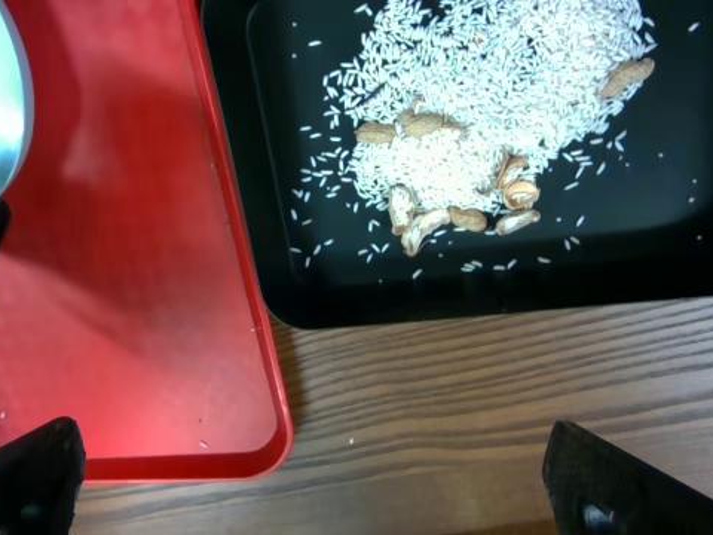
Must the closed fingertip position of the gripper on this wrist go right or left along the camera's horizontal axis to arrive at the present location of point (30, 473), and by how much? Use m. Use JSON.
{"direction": "left", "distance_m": 0.044}

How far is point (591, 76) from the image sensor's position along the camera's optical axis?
249 mm

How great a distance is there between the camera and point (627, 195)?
0.27 m

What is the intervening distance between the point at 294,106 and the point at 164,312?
16.3 cm

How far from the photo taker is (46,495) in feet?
0.26

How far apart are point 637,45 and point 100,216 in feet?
1.03

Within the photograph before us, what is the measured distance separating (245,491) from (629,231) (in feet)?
1.04

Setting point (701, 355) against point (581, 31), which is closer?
point (581, 31)

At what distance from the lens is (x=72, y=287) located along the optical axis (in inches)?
12.54

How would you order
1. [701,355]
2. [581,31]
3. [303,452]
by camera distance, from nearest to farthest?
1. [581,31]
2. [701,355]
3. [303,452]

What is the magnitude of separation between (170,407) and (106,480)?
3.47 inches

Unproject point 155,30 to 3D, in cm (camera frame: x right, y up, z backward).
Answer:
(-11.2, 13.2, -25.7)

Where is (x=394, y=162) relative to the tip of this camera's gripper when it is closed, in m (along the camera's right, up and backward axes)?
(0.029, 0.093, -0.176)

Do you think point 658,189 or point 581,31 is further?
point 658,189

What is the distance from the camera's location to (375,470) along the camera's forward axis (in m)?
0.35

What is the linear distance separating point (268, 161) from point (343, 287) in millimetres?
89

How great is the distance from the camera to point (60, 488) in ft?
0.27

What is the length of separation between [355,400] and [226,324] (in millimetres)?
102

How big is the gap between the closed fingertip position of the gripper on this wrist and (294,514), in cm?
32.0

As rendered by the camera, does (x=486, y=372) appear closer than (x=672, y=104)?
No

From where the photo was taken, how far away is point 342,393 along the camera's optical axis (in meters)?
0.33

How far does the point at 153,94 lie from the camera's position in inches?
10.59

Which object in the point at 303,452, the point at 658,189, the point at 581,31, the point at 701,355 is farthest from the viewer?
the point at 303,452

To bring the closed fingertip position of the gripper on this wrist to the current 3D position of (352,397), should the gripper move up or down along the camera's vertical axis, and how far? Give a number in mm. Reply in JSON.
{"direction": "down", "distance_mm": 54}

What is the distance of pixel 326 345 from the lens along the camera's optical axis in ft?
1.04

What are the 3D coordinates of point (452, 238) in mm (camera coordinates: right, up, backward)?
(55, 17, -284)

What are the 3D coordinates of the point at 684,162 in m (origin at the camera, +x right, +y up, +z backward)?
(0.167, 0.054, -0.261)
